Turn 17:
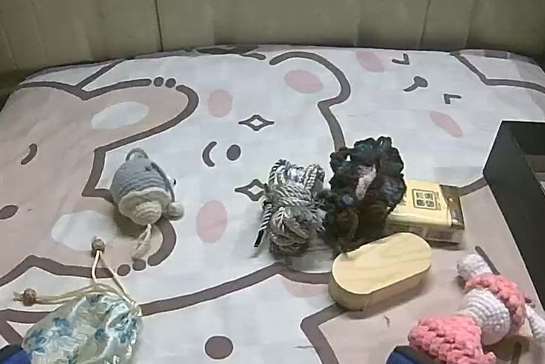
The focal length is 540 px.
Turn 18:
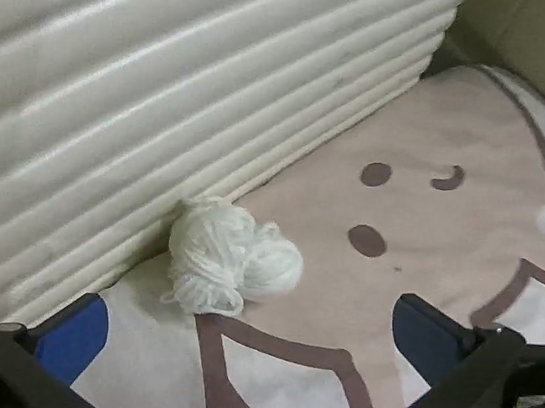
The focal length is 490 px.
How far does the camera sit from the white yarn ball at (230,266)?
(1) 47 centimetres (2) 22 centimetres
(2) 22 centimetres
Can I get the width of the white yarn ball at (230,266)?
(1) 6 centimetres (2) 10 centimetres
(1) 6 centimetres
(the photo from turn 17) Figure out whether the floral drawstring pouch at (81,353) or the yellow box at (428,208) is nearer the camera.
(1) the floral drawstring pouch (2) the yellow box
(1) the floral drawstring pouch
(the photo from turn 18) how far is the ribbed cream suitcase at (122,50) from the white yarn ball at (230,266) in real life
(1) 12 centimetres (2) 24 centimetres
(1) 12 centimetres
